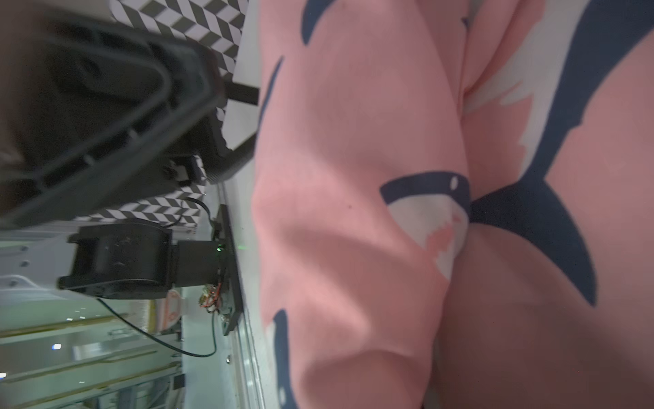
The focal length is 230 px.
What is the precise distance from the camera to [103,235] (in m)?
0.28

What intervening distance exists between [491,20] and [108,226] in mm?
393

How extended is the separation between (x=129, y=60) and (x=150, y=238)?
31.4 centimetres

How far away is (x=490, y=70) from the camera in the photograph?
7.5 centimetres

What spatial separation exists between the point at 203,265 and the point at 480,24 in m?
0.41

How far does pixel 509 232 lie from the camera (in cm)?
7.1

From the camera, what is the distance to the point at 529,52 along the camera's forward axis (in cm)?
6.8

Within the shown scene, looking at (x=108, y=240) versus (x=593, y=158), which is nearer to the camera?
(x=593, y=158)

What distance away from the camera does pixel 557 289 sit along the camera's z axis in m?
0.06

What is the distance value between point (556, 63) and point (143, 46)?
12.0 centimetres

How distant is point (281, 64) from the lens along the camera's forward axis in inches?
2.32

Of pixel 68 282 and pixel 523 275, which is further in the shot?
pixel 68 282

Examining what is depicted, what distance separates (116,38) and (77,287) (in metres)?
0.33

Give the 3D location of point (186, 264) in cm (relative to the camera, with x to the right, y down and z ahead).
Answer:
(-22.0, 7.9, 34.8)

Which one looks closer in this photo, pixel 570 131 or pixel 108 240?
pixel 570 131

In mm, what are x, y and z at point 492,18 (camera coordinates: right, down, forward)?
(51, -56, 72)

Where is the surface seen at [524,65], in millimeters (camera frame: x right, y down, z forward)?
(58, -40, 68)

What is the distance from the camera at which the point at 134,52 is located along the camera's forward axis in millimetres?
71

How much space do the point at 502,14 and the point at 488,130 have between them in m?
0.03

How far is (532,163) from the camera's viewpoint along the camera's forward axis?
66 mm

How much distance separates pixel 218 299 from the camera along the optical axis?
37.8 cm
